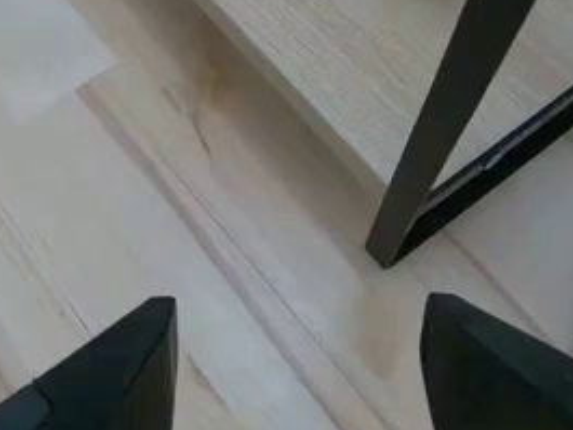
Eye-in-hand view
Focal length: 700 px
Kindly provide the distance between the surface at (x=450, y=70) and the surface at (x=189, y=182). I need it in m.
Approximately 0.129 m.

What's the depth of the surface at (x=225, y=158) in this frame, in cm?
About 25.5 cm from the camera.

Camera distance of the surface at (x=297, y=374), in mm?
That's 226 mm.

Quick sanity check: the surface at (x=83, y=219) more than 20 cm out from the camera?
Yep

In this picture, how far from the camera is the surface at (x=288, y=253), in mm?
The depth is 242 mm.

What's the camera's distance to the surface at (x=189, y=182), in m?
0.251 m from the camera.

